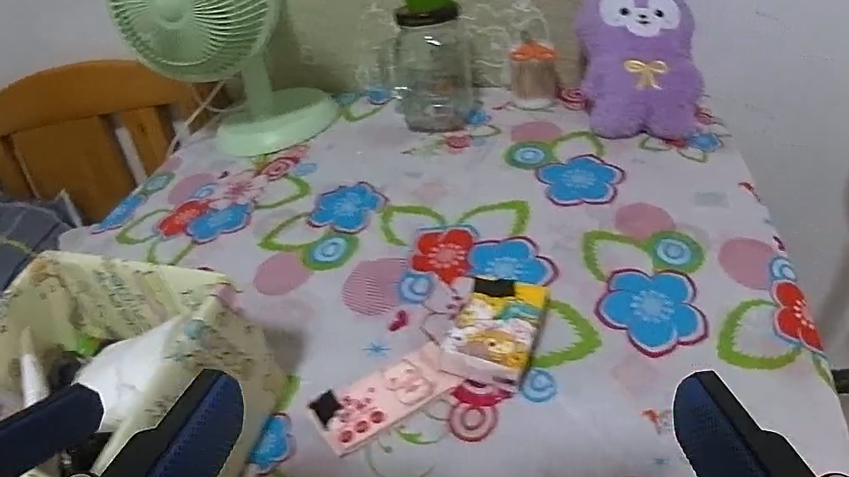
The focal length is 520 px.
(1) quick check: the cartoon-printed tissue packet or the purple plush rabbit closer to cam?
Solution: the cartoon-printed tissue packet
(2) Grasp planning: width of the cartoon-printed tissue packet?
Solution: 5.2 cm
(3) depth of the patterned fabric box
Solution: 28.9 cm
